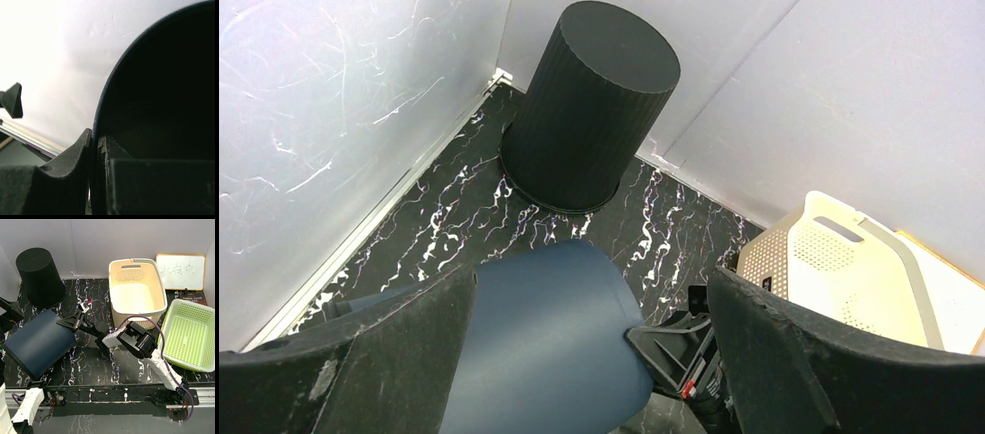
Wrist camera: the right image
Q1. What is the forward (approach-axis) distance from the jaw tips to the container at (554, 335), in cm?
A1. 6.6 cm

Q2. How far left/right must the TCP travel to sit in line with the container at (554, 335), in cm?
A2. 3.6 cm left

